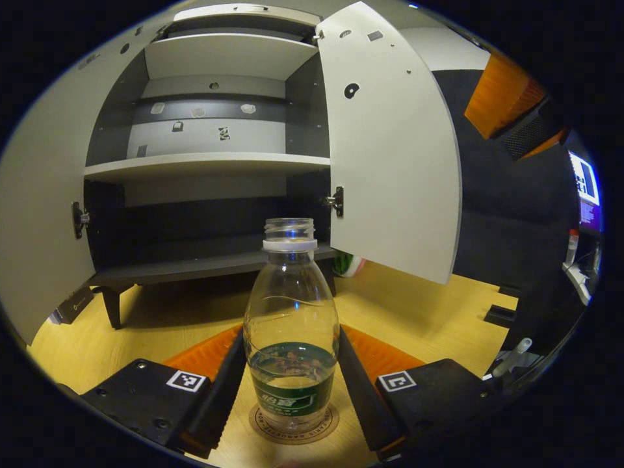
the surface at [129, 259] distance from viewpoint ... 311 mm
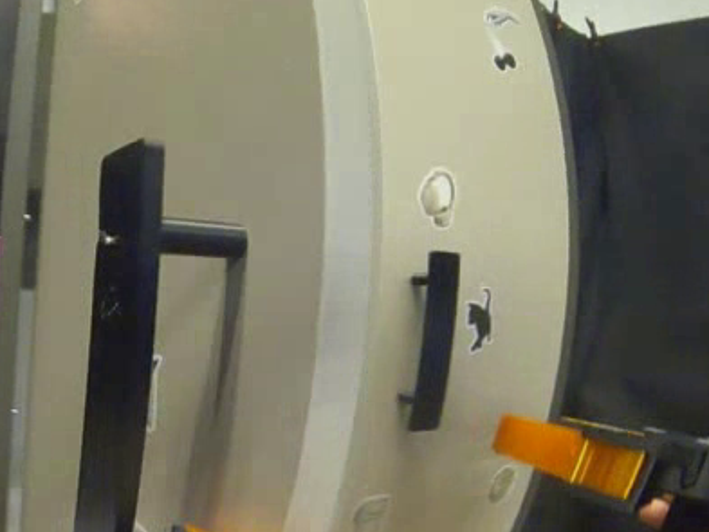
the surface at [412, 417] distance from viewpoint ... 403 mm
